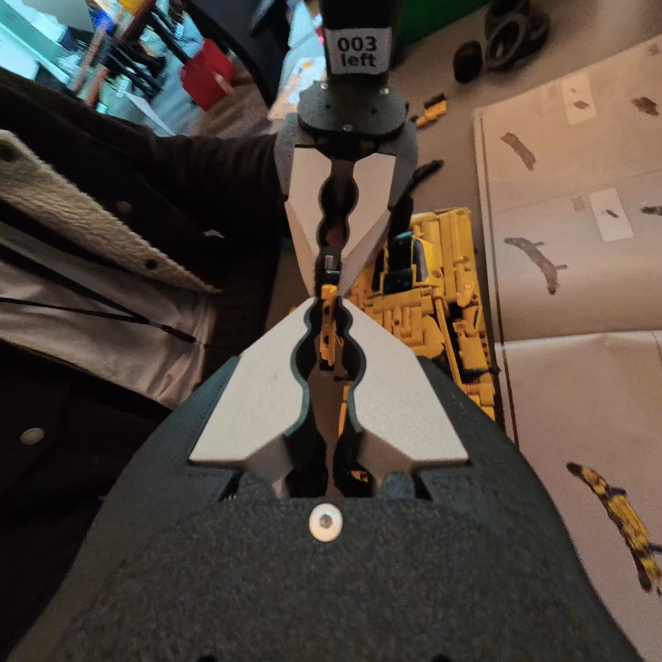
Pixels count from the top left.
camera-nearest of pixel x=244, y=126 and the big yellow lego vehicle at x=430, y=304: big yellow lego vehicle at x=430, y=304
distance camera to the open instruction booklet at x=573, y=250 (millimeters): 219
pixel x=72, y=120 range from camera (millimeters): 303
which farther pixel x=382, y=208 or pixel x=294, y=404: pixel x=382, y=208
